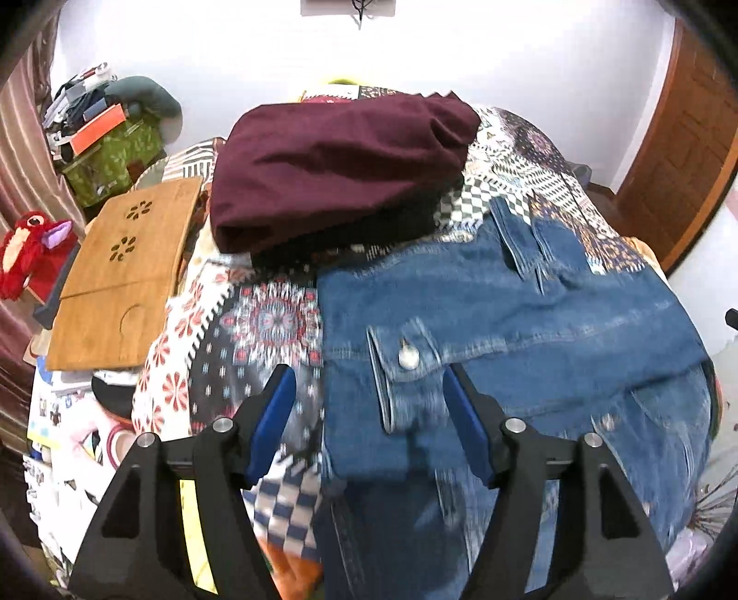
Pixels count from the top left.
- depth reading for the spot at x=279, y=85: 1025 millimetres
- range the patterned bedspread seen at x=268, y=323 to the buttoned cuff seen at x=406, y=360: 128 millimetres
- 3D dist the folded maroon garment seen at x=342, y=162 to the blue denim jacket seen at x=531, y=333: 242 millimetres
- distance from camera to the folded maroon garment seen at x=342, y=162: 224 millimetres
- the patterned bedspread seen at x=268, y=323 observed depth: 248 millimetres
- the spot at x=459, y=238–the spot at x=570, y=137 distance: 1775 millimetres
